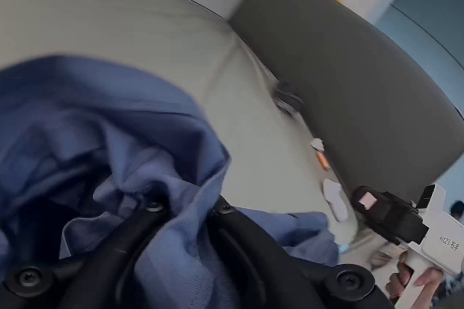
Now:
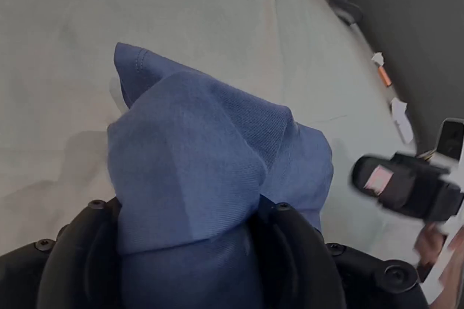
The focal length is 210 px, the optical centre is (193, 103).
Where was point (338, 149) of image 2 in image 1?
hidden
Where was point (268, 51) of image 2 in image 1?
hidden
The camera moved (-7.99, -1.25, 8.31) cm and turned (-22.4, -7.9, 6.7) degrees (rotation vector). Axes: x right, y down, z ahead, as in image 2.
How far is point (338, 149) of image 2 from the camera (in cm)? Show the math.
In image 1: hidden, so can't triangulate
Estimated depth ≈ 24.7 cm
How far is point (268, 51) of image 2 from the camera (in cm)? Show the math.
In image 1: hidden, so can't triangulate
Estimated depth ≈ 27.7 cm
